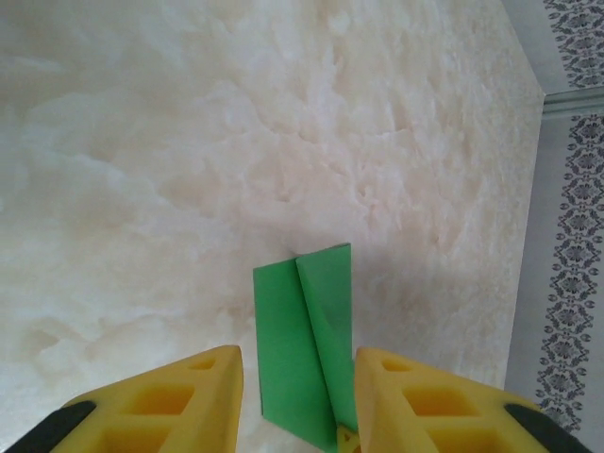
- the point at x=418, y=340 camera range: 39.5 centimetres
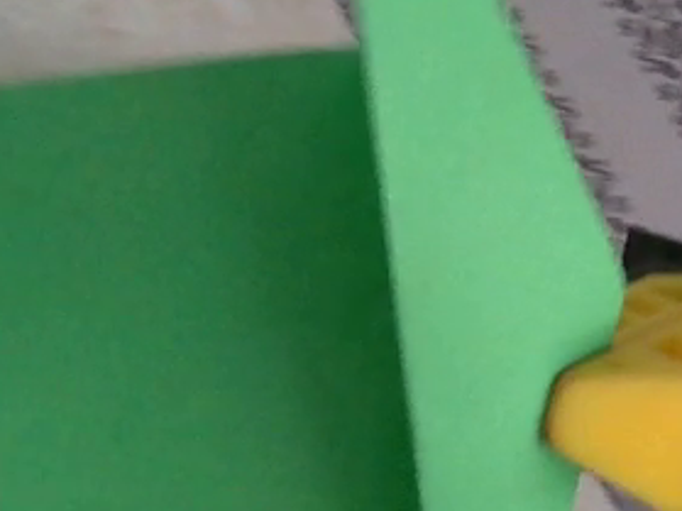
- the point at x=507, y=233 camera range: 17.0 centimetres
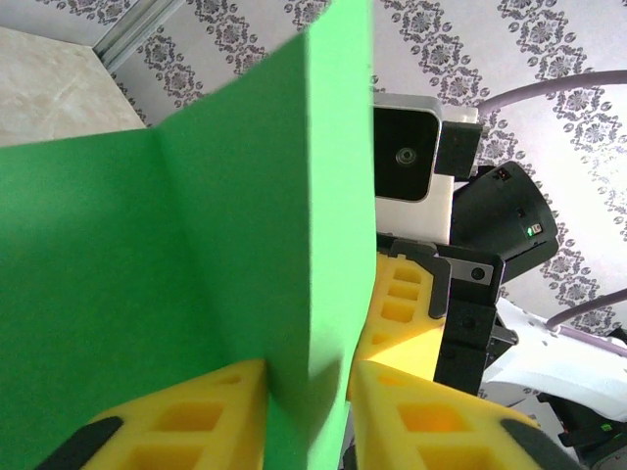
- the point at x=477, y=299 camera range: 18.4 centimetres
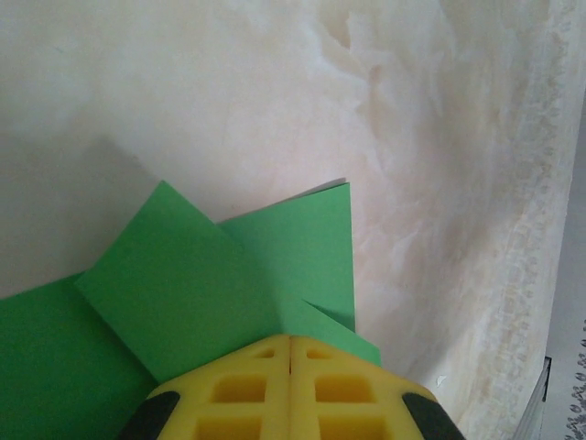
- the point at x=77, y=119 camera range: 5.5 centimetres
